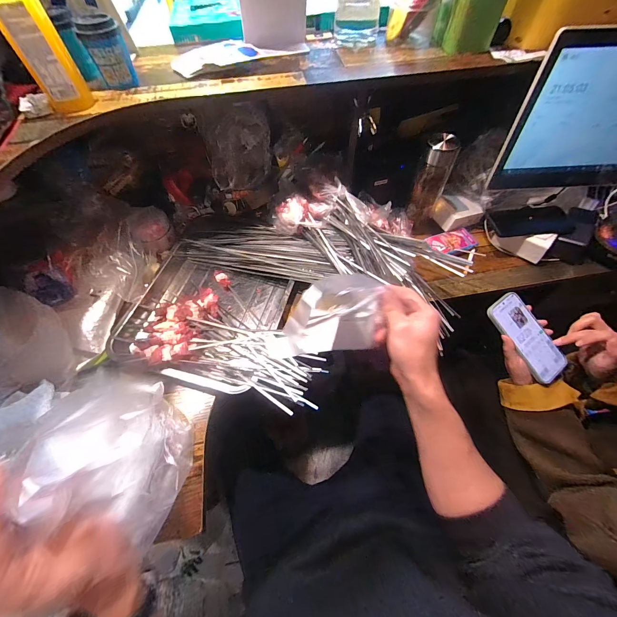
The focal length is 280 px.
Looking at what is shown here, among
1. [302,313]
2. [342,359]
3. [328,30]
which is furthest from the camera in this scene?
[342,359]

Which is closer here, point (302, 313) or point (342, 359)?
point (302, 313)

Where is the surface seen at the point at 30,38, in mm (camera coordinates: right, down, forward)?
(-342, -332, 344)

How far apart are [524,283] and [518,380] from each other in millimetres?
230

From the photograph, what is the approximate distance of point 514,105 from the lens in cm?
54.1

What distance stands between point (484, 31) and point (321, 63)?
0.280 meters

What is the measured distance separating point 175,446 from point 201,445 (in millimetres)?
37

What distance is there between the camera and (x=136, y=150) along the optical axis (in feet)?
2.028

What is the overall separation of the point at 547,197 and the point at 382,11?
56.2 centimetres

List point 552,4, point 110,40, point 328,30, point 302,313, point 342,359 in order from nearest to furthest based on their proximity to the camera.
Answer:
point 302,313, point 110,40, point 552,4, point 328,30, point 342,359

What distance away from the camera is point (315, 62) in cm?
48.7

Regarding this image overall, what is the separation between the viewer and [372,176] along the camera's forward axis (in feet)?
2.551

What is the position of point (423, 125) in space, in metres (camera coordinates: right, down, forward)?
(0.274, -0.437, 0.668)

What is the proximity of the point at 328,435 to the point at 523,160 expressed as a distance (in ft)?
3.415

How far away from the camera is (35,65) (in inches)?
14.28

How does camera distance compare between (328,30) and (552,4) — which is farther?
(328,30)

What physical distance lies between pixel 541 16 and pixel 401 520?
0.886m

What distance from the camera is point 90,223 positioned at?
1.815ft

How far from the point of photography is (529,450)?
504mm

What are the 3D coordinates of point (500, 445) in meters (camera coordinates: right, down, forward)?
(0.399, 0.285, 0.581)

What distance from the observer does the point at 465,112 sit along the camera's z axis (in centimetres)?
61.1

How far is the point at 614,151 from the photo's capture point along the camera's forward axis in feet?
1.946

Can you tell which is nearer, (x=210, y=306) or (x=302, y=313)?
(x=302, y=313)
